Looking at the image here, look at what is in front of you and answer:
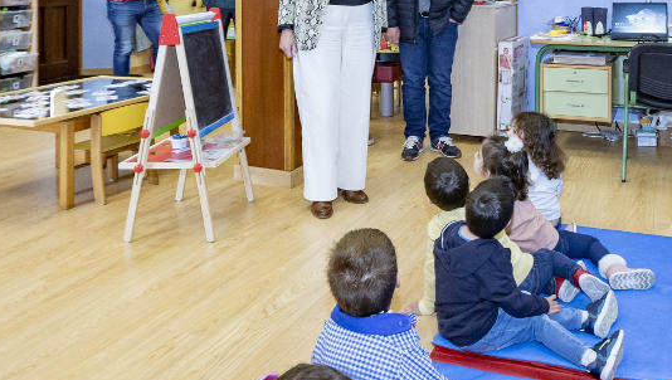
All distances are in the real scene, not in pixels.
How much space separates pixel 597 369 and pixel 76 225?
271 cm

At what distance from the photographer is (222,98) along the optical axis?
4.74 meters

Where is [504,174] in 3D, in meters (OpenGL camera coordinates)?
(0.63, 0.06, -3.43)

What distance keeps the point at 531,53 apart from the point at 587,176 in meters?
1.62

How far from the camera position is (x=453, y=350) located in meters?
2.93

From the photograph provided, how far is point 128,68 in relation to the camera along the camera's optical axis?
7699 mm

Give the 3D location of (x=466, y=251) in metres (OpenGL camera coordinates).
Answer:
(0.39, -0.18, -2.74)

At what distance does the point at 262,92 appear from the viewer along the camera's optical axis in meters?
5.16

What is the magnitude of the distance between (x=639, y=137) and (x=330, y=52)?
2.88 m

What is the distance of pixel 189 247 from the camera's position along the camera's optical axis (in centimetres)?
417

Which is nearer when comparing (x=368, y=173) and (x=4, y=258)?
(x=4, y=258)

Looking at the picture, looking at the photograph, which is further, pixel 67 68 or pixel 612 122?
pixel 67 68

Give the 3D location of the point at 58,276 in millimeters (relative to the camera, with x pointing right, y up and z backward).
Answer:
(-1119, -347, -3792)

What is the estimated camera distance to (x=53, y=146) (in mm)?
6336

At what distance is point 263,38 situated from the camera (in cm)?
509

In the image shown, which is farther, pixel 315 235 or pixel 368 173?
pixel 368 173

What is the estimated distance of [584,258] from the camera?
370 centimetres

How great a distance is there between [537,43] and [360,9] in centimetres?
204

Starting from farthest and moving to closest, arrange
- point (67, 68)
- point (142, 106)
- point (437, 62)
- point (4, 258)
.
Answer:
point (67, 68), point (437, 62), point (142, 106), point (4, 258)

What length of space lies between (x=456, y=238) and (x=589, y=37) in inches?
149

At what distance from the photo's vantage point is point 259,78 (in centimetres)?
515

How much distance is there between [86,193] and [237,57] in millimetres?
1116

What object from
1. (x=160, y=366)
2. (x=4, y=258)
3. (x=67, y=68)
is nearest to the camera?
(x=160, y=366)
